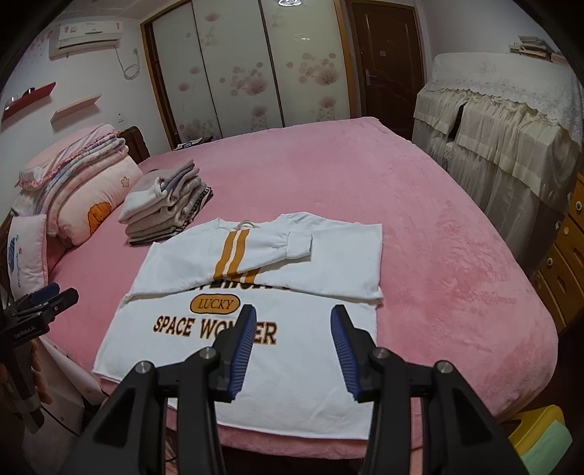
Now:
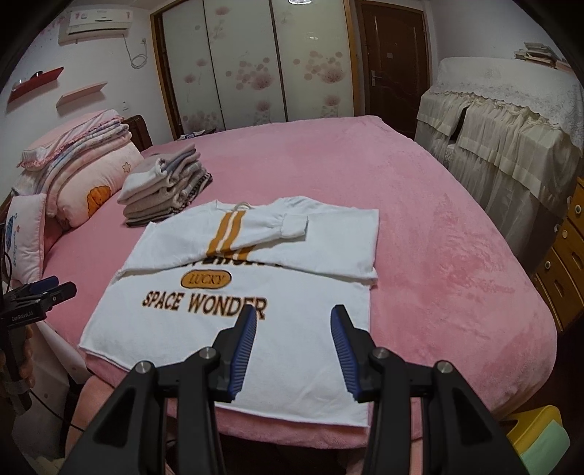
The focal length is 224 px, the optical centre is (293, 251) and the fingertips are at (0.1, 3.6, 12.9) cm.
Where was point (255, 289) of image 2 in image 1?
[264, 314]
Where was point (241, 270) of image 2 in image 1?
[249, 294]
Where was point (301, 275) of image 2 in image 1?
[308, 298]
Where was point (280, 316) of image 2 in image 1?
[290, 340]
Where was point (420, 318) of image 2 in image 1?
[425, 335]
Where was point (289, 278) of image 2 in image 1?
[297, 301]
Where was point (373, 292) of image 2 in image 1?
[379, 311]
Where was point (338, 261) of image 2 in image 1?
[344, 282]
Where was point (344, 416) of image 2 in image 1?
[354, 431]
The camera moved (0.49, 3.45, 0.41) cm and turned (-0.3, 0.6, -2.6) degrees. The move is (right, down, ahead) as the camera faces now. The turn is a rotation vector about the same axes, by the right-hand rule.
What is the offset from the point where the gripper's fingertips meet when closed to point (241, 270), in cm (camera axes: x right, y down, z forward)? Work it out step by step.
In image 1: (249, 294)
Lens distortion: small
With the camera's turn undone = (249, 294) rotated by (0.3, -0.6, 2.6) degrees = (245, 291)
Disparity in y = 291 − 270 = 21 px
Pixels from centre = 291 − 251 = 40 px
Depth = (focal length × move down − pixels from centre × move ahead) / disparity = (224 × 3.45 − 40 × 0.41) / 21 = (772.8 − 16.4) / 21 = 756.4 / 21 = 36.0 cm
Right of the camera ≈ -8.5 cm
Down from the camera ≈ 3.1 cm
From the fingertips = (right, down, depth) − fingertips = (-8.5, 3.1, 36.0) − (0.1, 3.6, 12.9) = (-8.6, -0.5, 23.1) cm
Between the fingers? no
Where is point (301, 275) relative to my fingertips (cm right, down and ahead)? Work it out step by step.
In image 1: (308, 298)
Lens distortion: small
With the camera's turn undone = (308, 298) rotated by (0.3, -0.6, 2.6) degrees = (304, 297)
Disparity in y = 297 − 275 = 22 px
Pixels from centre = 297 − 251 = 46 px
Depth = (focal length × move down − pixels from centre × move ahead) / disparity = (224 × 3.45 − 46 × 0.41) / 22 = (772.8 − 18.86) / 22 = 753.94 / 22 = 34.3 cm
Right of the camera = (x − centre x) × depth / focal length = (301 − 293) × 34.3 / 224 = 1.2 cm
Down from the camera = (y − centre y) × depth / focal length = (275 − 251) × 34.3 / 224 = 3.7 cm
From the fingertips = (right, down, depth) − fingertips = (1.2, 3.7, 34.3) − (0.1, 3.6, 12.9) = (1.1, 0.1, 21.4) cm
Between the fingers? no
